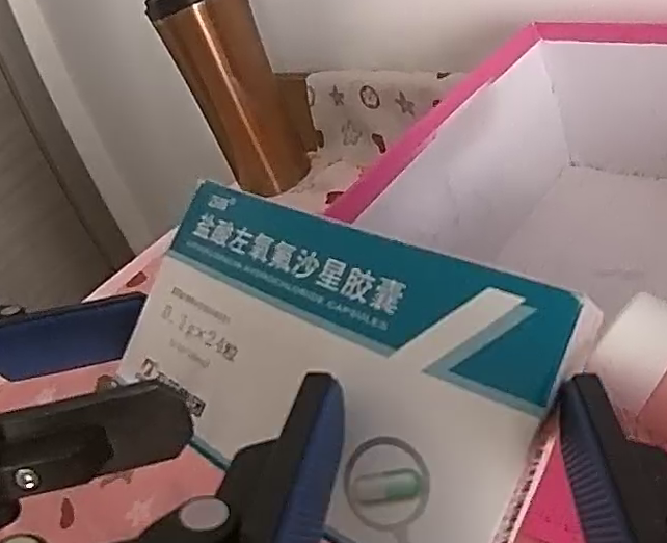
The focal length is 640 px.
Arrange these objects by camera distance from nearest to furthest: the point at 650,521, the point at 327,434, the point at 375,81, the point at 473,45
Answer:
the point at 650,521 → the point at 327,434 → the point at 473,45 → the point at 375,81

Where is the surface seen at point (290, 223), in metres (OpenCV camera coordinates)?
(-0.011, -0.012, 0.156)

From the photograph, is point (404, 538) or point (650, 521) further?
point (404, 538)

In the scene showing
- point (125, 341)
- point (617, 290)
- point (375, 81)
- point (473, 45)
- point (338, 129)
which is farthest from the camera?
point (338, 129)

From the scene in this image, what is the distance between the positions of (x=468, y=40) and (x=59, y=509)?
1.393 ft

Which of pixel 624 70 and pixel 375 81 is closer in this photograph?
pixel 624 70

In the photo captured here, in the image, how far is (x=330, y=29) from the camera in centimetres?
56.3

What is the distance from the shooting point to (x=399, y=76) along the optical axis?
49.7cm

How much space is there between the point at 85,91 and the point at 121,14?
0.42 m

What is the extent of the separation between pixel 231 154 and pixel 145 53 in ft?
1.76

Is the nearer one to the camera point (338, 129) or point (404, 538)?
point (404, 538)

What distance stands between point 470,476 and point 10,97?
4.738 ft

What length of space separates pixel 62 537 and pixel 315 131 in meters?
0.41

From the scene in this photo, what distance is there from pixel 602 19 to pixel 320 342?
0.32 metres

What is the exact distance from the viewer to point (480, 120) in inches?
12.93

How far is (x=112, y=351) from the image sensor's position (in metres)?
0.19

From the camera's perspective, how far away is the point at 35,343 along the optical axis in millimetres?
177

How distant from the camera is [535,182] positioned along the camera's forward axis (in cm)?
37.7

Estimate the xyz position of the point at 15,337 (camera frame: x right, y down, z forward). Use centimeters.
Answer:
(-9.6, 2.0, 17.4)

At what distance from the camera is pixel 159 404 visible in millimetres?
134

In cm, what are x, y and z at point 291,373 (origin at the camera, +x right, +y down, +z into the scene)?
(-1.0, 2.2, 14.0)

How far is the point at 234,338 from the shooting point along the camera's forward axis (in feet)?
0.50

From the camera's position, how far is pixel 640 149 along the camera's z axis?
35.1 cm
